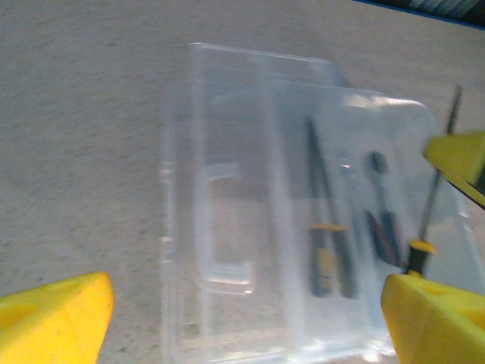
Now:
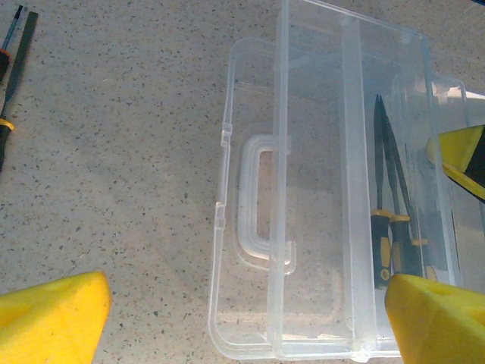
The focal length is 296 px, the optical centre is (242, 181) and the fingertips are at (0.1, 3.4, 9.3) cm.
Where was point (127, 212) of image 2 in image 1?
[87, 257]
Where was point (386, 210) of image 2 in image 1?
[322, 222]
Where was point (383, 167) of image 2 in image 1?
[318, 182]
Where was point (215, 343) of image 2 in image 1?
out of view
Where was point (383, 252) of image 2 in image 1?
[320, 262]
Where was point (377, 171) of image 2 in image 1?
[312, 185]
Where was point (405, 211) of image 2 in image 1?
[340, 221]
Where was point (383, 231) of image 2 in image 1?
[320, 243]
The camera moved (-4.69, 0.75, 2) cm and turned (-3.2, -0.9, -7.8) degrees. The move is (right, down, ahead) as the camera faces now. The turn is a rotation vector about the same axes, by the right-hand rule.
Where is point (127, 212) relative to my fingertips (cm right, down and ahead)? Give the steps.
Match in image 1: (87, 257)
Lens distortion: small
Without the rotation = (87, 257) rotated by (3.2, 0.9, 7.8) degrees = (87, 218)
Shift in x = 87 − 127 = -40 px
Pixels from centre = 87 − 242 = -155 px
Depth = (focal length × move right − pixels from centre × move ahead) / shift = (296 × (-4.69) − (-155) × 2) / (-40) = (-1388.24 − (-310)) / (-40) = -1078.24 / (-40) = 27.0 cm
Right of the camera = (x − centre x) × depth / focal length = (127 − 242) × 27.0 / 296 = -10.5 cm
Down from the camera = (y − centre y) × depth / focal length = (212 − 181) × 27.0 / 296 = 2.8 cm
Offset = (right, down, depth) − fingertips = (-10.5, 2.8, 27.0) − (0.1, 3.4, 9.3) = (-10.6, -0.6, 17.7) cm
Would the fingertips close on that exact spot? no
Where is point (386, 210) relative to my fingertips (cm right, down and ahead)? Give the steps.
Match in image 1: (322, 222)
Lens distortion: small
Without the rotation = (322, 222) rotated by (3.2, 0.9, 7.8) degrees = (321, 216)
Shift in x = 321 − 386 = -65 px
Pixels from centre = 321 − 242 = 79 px
Depth = (focal length × move right − pixels from centre × move ahead) / shift = (296 × (-4.69) − 79 × 2) / (-65) = (-1388.24 − 158) / (-65) = -1546.24 / (-65) = 23.8 cm
Right of the camera = (x − centre x) × depth / focal length = (386 − 242) × 23.8 / 296 = 11.6 cm
Down from the camera = (y − centre y) × depth / focal length = (210 − 181) × 23.8 / 296 = 2.3 cm
Offset = (right, down, depth) − fingertips = (11.6, 2.3, 23.8) − (0.1, 3.4, 9.3) = (11.5, -1.1, 14.5) cm
Would the fingertips close on that exact spot? no
